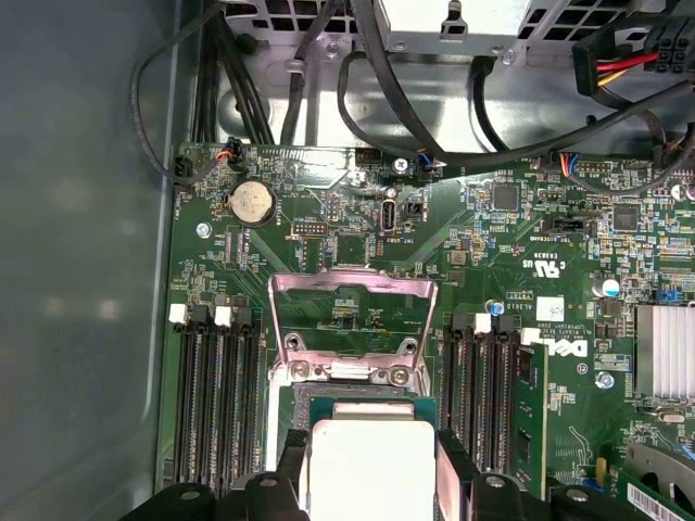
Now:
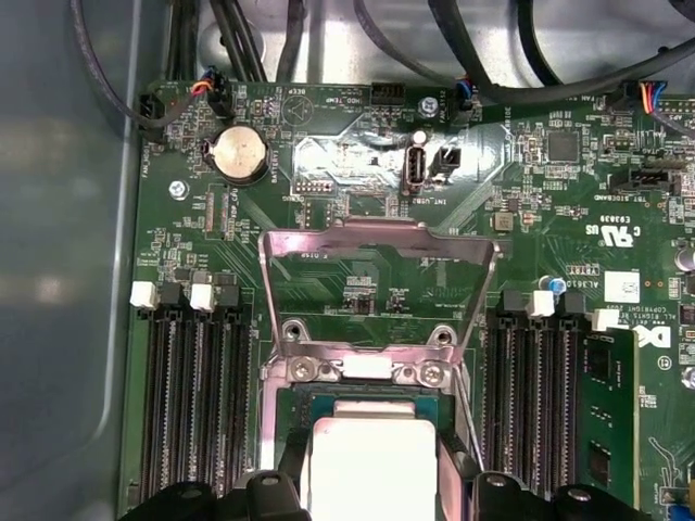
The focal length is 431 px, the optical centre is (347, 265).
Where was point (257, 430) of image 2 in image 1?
[265, 418]
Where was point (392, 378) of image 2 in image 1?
[369, 378]
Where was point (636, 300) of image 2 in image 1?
[561, 319]
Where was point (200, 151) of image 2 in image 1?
[221, 200]
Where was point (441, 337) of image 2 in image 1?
[408, 347]
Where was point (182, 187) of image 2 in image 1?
[207, 227]
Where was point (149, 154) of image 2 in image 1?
[180, 201]
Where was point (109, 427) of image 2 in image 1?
[150, 415]
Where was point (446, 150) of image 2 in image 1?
[412, 203]
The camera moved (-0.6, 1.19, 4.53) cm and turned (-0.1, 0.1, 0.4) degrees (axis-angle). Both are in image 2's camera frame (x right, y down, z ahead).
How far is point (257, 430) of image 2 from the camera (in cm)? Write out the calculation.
In image 1: (265, 418)
Lens distortion: small
Without the rotation = (265, 418) rotated by (0.1, -0.1, -0.4) degrees = (265, 418)
Disparity in y = 418 - 430 = -12 px
Pixels from centre = 418 - 265 = 153 px
Depth = (focal length × move down - pixels from centre × move ahead) / disparity = (431 × 1.19 - 153 × 4.53) / (-12) = (512.89 - 693.09) / (-12) = -180.2 / (-12) = 15.0 cm
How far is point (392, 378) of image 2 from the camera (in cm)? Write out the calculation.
In image 1: (369, 378)
Lens distortion: small
Without the rotation = (369, 378) rotated by (0.1, -0.1, -0.4) degrees = (369, 377)
Disparity in x = 369 - 392 = -23 px
Pixels from centre = 369 - 347 = 22 px
Depth = (focal length × move right - pixels from centre × move ahead) / disparity = (431 × (-0.6) - 22 × 4.53) / (-23) = (-258.6 - 99.66) / (-23) = -358.26 / (-23) = 15.6 cm
